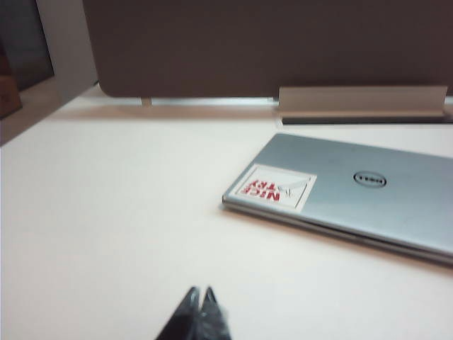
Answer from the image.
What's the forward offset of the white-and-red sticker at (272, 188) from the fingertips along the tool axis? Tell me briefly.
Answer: 28.4 centimeters in the pointing direction.
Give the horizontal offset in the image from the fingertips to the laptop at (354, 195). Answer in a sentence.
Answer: That's 15.6 centimeters to the right.
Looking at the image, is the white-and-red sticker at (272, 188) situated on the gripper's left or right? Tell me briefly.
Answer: Hmm, right.
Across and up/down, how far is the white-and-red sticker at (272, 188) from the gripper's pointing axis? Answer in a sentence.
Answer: The gripper should go 5.8 centimeters to the right and 13.9 centimeters down.
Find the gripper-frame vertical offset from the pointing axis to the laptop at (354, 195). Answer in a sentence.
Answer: The TCP, moving up or down in the gripper's frame to center on the laptop at (354, 195), needs to go 13.9 centimeters down.
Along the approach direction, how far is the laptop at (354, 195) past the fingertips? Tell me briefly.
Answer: Close to 26.9 centimeters.
